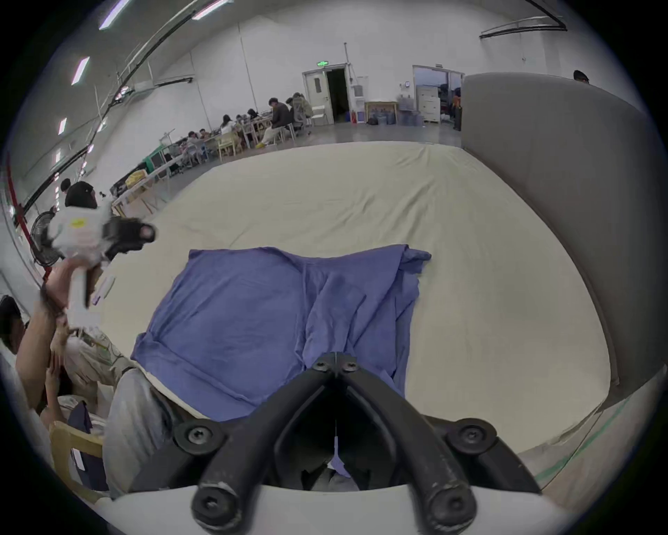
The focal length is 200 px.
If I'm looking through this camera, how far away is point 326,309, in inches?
11.9 in
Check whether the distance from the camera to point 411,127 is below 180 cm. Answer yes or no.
no
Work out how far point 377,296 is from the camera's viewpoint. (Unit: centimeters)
30.6 cm
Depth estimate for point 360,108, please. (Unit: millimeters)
4877 mm
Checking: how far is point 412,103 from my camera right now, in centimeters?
431.6 cm
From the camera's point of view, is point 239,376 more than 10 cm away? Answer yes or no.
yes
